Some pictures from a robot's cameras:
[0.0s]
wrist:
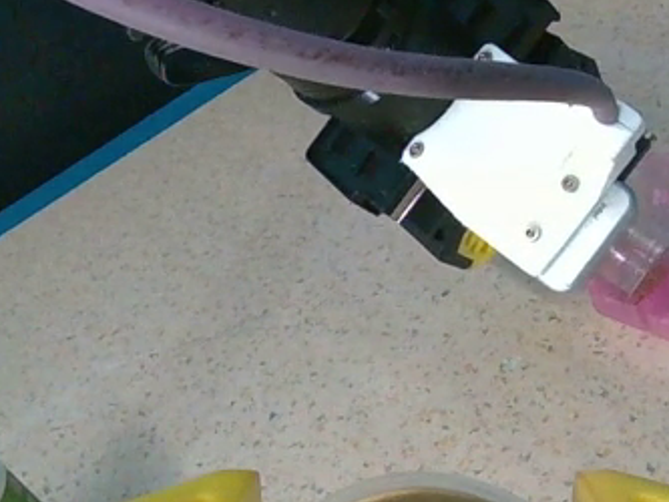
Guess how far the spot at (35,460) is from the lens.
43 cm.
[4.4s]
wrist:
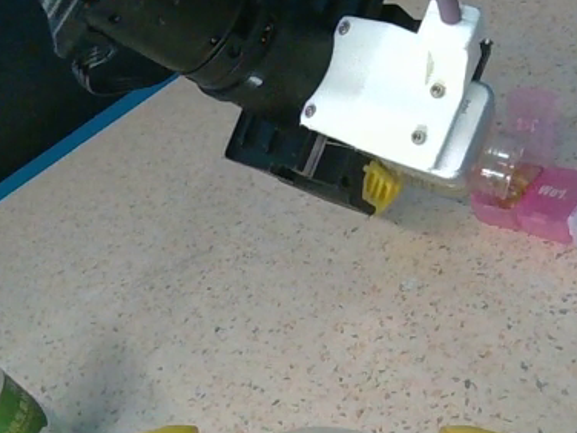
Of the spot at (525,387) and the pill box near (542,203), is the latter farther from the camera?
Yes.
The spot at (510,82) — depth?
43 cm.
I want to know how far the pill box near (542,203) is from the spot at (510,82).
16 cm.
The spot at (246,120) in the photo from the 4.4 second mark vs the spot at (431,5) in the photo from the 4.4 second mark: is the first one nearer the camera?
No.
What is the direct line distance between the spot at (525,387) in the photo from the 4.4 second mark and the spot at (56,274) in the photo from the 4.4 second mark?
37 cm.
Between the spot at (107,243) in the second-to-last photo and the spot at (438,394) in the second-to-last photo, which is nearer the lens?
The spot at (438,394) in the second-to-last photo.
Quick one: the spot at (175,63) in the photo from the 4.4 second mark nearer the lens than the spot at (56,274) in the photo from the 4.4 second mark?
Yes.
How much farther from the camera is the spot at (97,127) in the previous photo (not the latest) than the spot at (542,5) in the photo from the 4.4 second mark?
26 cm.
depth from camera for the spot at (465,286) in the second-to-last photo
40 cm.
